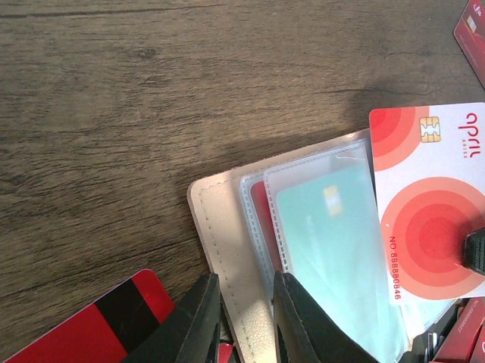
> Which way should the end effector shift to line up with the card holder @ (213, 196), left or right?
left
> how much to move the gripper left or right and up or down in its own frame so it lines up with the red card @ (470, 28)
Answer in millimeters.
160 millimeters right, then 84 millimeters up
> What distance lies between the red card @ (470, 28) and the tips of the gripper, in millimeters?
245 millimeters
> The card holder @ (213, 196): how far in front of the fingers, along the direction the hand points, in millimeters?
16 millimeters
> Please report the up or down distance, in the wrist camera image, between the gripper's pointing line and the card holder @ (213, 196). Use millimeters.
26 millimeters up
